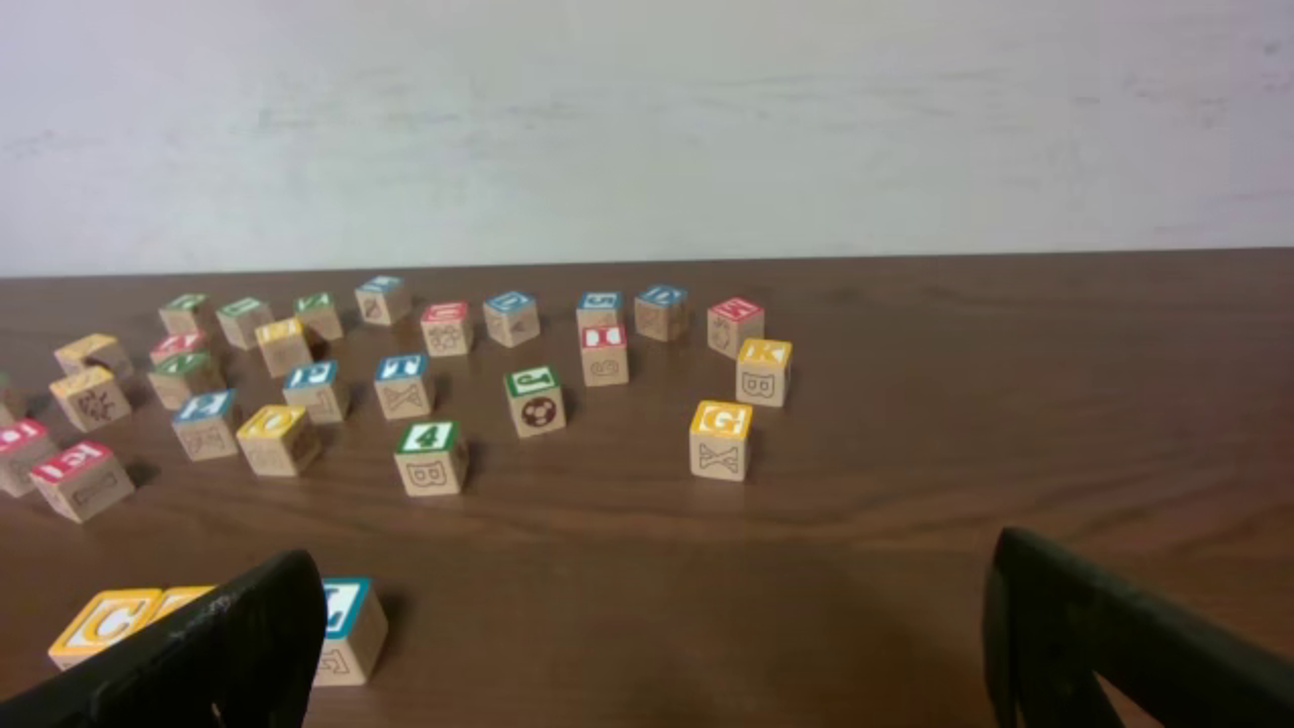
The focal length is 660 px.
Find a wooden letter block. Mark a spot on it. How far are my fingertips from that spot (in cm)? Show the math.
Where the fingertips would meet: at (639, 602), depth ~ 9.5 cm
Wooden letter block: at (720, 423), depth ~ 34.7 cm
Ahead = object depth - fingertip depth = 34.7 - 9.5 = 25.2 cm
Right of the fingertips ~ 4.3 cm
Down from the fingertips ~ -0.2 cm
Total distance = sqrt(ahead**2 + right**2 + down**2) = sqrt(25.2**2 + 4.3**2 + (-0.2)**2) = 25.6 cm
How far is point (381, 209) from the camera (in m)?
0.623
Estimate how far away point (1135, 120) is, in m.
0.531
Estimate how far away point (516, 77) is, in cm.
55.1
